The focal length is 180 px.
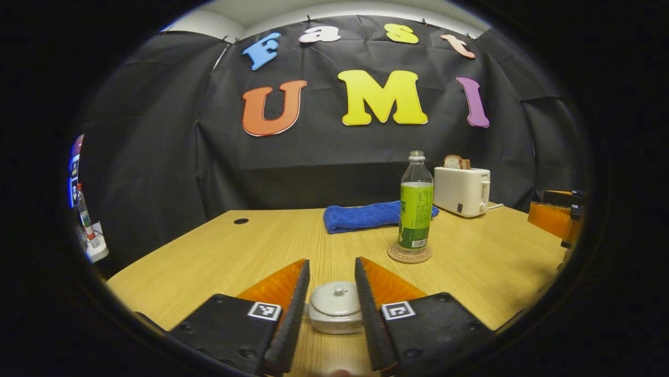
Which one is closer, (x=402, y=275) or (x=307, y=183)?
(x=402, y=275)

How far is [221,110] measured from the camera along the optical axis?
628 mm

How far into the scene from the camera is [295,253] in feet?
1.066

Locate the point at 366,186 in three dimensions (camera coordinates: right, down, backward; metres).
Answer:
(0.119, -0.008, -0.636)

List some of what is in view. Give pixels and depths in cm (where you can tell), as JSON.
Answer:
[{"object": "water bottle", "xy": [416, 209]}, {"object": "small white teapot", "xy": [335, 316], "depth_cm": 8.0}, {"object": "white toaster", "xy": [461, 190], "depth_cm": 42.1}, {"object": "folded blue towel", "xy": [364, 216], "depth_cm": 46.7}, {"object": "wooden table", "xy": [228, 252], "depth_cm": 30.8}, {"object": "round coaster", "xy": [410, 254], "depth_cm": 27.7}]

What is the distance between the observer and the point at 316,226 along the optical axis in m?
0.485

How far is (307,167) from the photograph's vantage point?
2.092 feet

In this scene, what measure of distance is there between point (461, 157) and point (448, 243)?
48.2 cm

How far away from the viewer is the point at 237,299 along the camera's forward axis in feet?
0.197

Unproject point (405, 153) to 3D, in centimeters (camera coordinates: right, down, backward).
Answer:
(26.4, -14.8, -59.8)

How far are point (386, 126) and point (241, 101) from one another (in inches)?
26.57

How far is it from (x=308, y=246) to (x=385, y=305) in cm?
31.5

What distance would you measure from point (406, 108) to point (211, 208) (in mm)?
1014

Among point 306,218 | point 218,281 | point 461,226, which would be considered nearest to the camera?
point 218,281

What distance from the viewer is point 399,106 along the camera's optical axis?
578mm

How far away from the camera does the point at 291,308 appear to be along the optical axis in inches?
2.65

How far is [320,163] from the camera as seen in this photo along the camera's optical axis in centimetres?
63.4

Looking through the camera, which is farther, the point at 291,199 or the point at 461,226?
the point at 291,199
